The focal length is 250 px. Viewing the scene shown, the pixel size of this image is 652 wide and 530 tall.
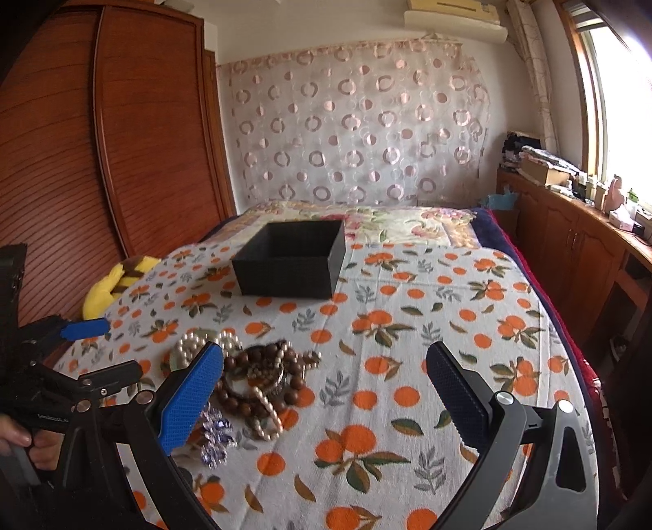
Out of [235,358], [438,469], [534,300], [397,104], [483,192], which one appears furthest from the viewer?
[483,192]

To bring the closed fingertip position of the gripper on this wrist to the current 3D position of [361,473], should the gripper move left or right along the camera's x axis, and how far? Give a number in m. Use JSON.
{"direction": "right", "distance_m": 0.024}

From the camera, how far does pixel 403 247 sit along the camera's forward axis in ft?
1.30

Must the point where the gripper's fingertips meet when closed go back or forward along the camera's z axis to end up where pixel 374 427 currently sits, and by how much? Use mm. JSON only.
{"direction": "forward", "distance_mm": 35}

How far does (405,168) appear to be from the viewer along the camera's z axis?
1912 mm

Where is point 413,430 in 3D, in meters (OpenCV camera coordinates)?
(0.067, 0.118, 0.156)

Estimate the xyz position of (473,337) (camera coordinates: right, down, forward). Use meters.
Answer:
(0.154, 0.065, 0.223)

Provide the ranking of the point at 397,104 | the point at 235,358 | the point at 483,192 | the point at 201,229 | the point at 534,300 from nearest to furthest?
1. the point at 235,358
2. the point at 534,300
3. the point at 201,229
4. the point at 397,104
5. the point at 483,192

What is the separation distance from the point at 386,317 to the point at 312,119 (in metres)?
2.09

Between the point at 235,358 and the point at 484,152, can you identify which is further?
the point at 484,152

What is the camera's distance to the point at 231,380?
0.701 feet

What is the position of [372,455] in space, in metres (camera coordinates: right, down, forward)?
(0.034, 0.129, 0.144)

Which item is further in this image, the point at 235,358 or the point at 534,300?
the point at 534,300

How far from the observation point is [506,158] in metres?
1.53

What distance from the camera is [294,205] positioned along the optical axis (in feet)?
4.97

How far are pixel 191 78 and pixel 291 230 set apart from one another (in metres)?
1.31

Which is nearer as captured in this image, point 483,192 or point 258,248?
point 258,248

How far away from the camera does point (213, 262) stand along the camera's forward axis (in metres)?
0.43

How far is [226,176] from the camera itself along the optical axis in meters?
2.19

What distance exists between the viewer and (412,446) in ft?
0.47

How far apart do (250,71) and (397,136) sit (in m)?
1.46

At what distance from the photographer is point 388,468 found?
0.13m

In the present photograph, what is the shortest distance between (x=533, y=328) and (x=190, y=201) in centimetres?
138.8

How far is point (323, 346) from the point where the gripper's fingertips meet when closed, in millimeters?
119

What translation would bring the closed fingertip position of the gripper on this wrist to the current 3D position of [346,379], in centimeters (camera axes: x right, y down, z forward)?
(1.8, 5.5, 7.8)

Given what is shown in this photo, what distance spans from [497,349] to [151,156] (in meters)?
1.28

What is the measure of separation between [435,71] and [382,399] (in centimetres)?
226.4
